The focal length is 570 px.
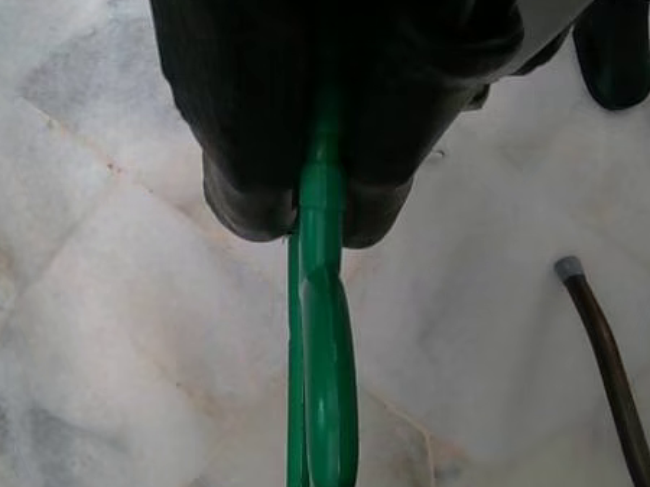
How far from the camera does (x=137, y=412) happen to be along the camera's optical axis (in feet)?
1.941

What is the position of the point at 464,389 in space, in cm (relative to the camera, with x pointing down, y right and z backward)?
(15.5, 14.7, -60.8)

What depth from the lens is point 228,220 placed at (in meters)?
0.087

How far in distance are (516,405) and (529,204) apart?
0.212 m

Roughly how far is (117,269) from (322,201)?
1.862 feet

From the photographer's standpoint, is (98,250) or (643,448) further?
(98,250)

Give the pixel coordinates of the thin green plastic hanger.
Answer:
(321, 415)

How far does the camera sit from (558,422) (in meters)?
0.612

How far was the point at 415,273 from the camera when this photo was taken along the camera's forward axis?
1.993 feet

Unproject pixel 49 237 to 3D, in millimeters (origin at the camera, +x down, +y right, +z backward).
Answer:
(-6, -289, -588)

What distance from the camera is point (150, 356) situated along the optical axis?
1.946ft

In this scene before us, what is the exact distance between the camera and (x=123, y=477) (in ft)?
1.933

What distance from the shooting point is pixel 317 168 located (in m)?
0.070

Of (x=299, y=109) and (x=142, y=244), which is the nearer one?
(x=299, y=109)

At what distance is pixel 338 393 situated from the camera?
0.203 ft

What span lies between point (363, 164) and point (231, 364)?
1.814 ft

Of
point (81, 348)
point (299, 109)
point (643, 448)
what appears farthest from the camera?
point (81, 348)

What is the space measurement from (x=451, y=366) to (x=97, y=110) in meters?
0.456
